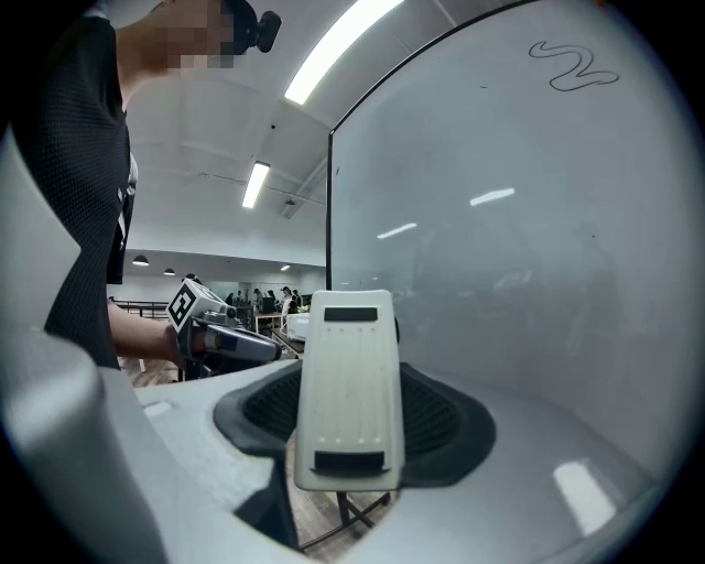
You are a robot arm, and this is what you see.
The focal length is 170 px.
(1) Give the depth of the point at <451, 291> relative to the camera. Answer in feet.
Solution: 0.6
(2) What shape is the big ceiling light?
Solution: The big ceiling light is a long, narrow strip.
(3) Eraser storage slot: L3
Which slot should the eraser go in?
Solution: Slot L3
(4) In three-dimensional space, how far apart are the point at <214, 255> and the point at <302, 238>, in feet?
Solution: 7.4
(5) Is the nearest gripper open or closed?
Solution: Closed around an object
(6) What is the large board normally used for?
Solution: Writing and drawing with markers
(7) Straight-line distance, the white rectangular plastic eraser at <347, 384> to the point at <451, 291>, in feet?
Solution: 0.6
